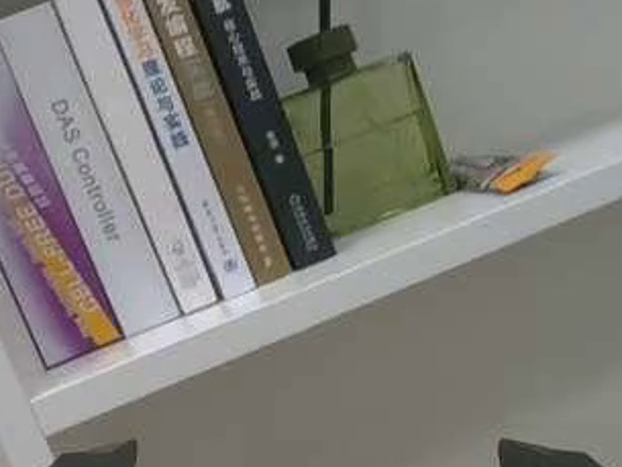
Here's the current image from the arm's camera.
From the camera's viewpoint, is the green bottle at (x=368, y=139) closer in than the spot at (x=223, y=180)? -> no
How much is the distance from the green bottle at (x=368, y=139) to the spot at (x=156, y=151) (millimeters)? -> Estimated: 137 millimeters.
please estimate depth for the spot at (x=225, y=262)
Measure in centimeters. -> 40.6 centimeters or so.
